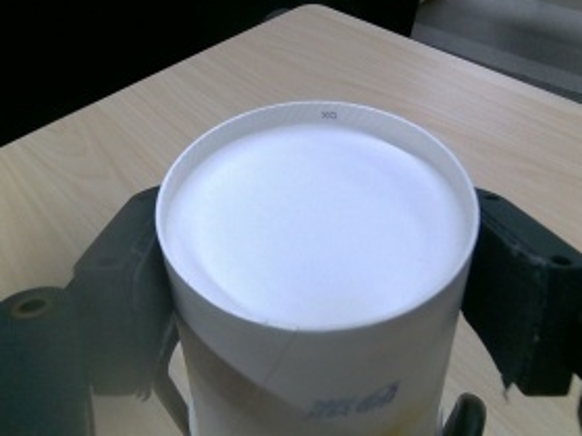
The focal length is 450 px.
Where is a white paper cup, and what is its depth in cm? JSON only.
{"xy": [319, 210], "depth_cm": 8.1}
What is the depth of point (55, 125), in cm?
43.7
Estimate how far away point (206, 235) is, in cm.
7.8
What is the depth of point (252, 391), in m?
0.073
